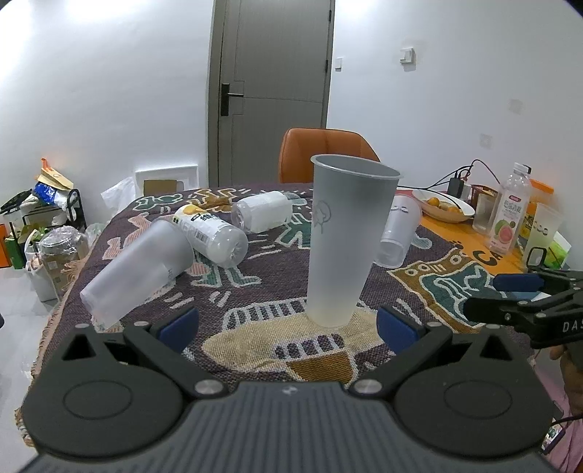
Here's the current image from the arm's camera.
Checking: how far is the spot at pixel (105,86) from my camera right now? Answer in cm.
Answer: 123
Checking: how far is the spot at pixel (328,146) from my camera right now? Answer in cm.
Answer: 104
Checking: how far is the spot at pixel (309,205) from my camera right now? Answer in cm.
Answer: 62
